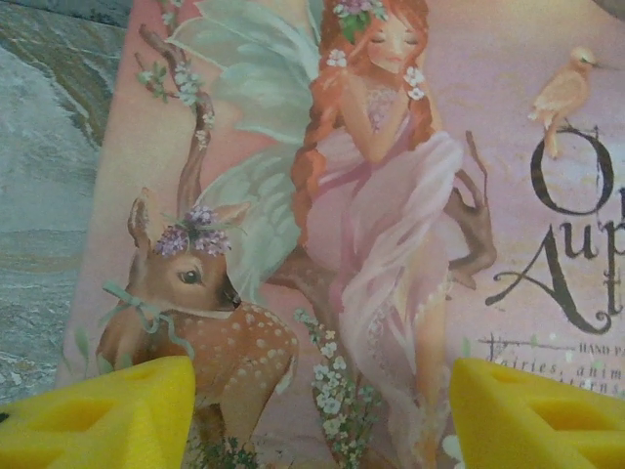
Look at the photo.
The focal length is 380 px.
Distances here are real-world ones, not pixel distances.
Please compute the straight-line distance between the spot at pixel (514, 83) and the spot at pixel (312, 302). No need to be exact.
3 in
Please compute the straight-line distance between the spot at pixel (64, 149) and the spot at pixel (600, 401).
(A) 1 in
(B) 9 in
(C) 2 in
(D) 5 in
(B) 9 in
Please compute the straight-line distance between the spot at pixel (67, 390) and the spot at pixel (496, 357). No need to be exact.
4 in
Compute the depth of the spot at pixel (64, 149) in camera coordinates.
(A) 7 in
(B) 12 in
(A) 7 in
